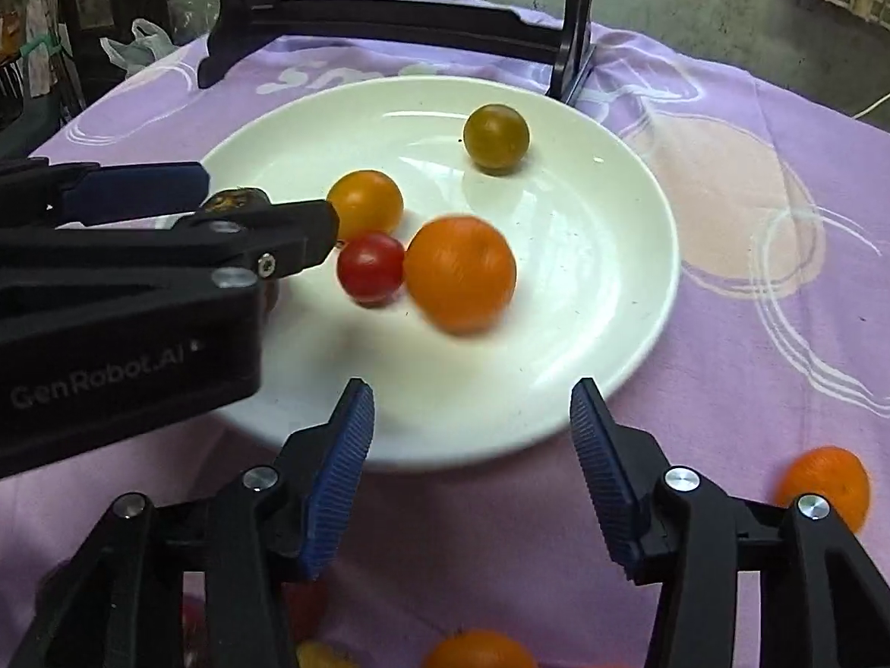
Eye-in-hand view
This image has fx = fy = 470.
which way does the white plate located at (582, 214) need to move to get to the large orange located at (831, 471)? left or right? Right
Which way across the photo must the large orange located at (831, 471) be dragged so that it reaches the orange fruit located at (460, 269)? Answer right or left. Left
Is the width of the orange fruit located at (460, 269) greater than 3 centimeters? (Y/N) Y
to bring the white plate located at (582, 214) to the large orange located at (831, 471), closer to camera or farther from camera? Closer
Direction in the image for moving the white plate located at (582, 214) to the large orange located at (831, 471)? Answer up or down. Down
To drag the large orange located at (831, 471) across to the orange fruit located at (460, 269), does it go up or down in the image? Up
